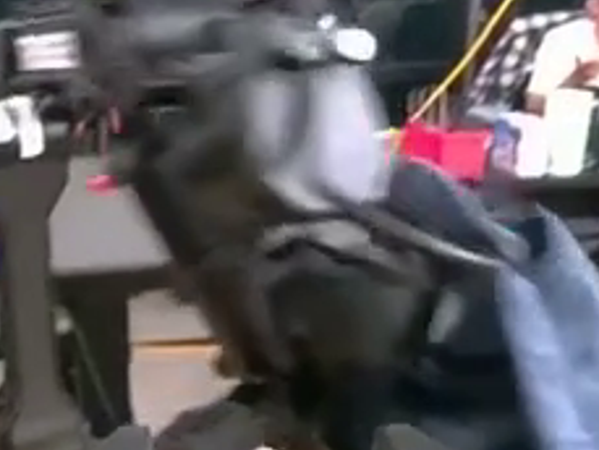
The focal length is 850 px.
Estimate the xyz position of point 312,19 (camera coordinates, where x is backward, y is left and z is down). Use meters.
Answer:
(-0.355, -0.004, -0.082)

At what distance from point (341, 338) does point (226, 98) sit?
0.109 metres

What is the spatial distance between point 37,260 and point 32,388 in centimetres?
10.7

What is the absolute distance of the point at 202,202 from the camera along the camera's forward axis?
351 mm

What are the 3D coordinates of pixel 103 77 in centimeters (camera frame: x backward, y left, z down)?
(-38.2, 8.9, -6.6)

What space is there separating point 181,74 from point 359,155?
3.38 inches

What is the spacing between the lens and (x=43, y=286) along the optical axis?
0.636m

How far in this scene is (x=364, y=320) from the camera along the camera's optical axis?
347 millimetres

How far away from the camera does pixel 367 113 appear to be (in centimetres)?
35.6

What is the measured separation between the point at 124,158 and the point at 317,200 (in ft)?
0.345

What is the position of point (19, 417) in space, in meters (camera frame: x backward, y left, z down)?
(-0.652, 0.226, 0.154)

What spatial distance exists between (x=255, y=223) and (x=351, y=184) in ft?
0.134

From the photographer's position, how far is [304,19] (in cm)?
35.4

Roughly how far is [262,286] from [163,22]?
0.127 meters

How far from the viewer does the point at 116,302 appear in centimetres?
112.0

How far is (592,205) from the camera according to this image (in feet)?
9.359

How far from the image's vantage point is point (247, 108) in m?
0.325

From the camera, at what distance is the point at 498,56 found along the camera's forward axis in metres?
3.021
